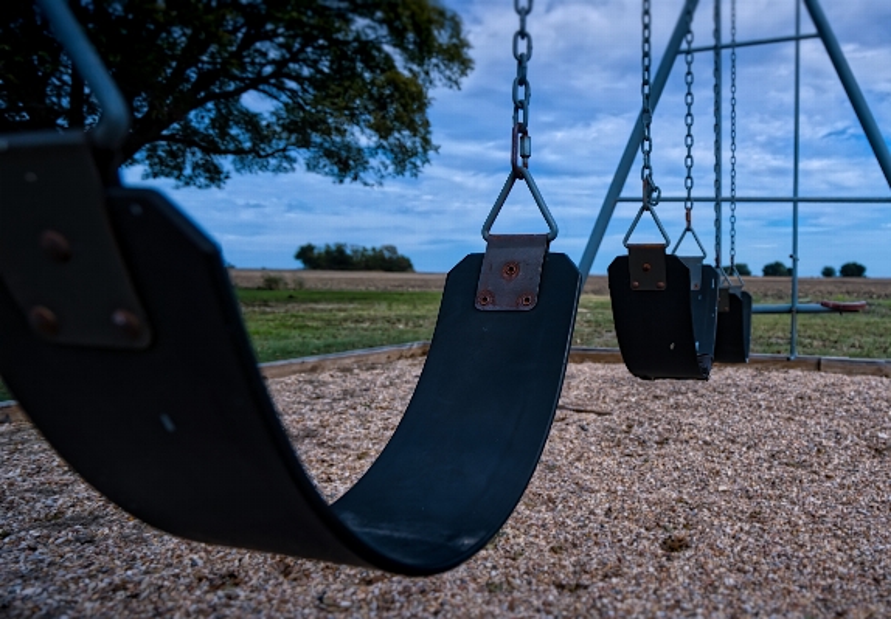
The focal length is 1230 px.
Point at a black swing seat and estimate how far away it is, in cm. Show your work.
Location: (663, 314)
Opposite edges: (644, 245), (682, 377)
Apparent size = sqrt((682 - 644)**2 + (377 - 245)**2) = 137 px
True size ~ 22.0 cm
Distance = focal length * true size / apparent size = 1230 * 22.0 / 137 = 197.5 cm
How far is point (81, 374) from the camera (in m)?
1.33
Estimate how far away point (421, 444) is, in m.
1.66
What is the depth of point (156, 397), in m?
1.32
